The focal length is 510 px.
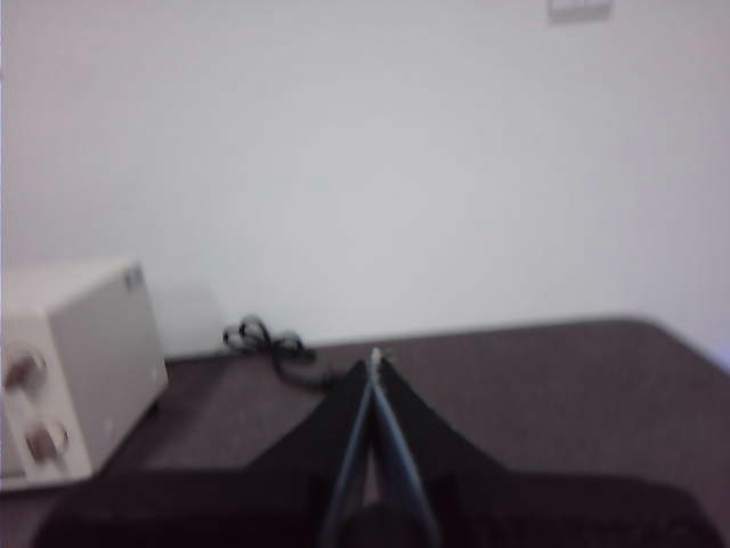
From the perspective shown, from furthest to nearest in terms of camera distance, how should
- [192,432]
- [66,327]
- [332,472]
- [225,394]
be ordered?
1. [225,394]
2. [192,432]
3. [66,327]
4. [332,472]

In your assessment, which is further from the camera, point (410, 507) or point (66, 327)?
point (66, 327)

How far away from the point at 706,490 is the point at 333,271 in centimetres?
53.3

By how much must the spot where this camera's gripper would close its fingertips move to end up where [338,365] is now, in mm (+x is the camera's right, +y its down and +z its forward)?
(-52, 109, 606)

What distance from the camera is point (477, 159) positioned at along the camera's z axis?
75.3 cm

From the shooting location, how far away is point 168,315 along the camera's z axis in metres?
0.807

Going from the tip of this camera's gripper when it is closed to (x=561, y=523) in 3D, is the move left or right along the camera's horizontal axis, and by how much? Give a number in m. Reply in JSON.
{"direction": "right", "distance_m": 0.019}

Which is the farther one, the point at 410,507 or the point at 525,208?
the point at 525,208

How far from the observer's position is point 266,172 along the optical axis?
75.4cm

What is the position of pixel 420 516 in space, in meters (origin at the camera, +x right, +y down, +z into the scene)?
(0.007, 0.036, 0.077)

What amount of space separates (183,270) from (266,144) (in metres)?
0.231

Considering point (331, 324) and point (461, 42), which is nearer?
point (461, 42)

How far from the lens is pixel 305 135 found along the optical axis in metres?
0.740

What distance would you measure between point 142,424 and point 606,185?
716 millimetres

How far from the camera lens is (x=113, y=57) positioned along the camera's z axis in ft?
2.307

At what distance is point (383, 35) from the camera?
0.705m

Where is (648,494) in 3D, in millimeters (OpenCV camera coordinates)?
(30, 24, 56)

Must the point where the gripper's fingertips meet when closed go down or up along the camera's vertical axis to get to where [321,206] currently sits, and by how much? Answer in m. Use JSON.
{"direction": "up", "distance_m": 0.125}

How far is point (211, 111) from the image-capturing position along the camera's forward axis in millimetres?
727

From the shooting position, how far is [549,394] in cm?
61.4

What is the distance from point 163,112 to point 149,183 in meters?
0.103

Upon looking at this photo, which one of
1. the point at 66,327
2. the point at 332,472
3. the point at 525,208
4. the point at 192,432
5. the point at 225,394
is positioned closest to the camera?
the point at 332,472

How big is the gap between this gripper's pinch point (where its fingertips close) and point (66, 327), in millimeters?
451

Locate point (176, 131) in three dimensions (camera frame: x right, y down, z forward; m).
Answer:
(-0.281, -0.199, 0.733)

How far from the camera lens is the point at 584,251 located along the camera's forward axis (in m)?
0.791

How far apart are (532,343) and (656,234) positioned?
10.08 inches

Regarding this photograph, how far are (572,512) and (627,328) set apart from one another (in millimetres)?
811
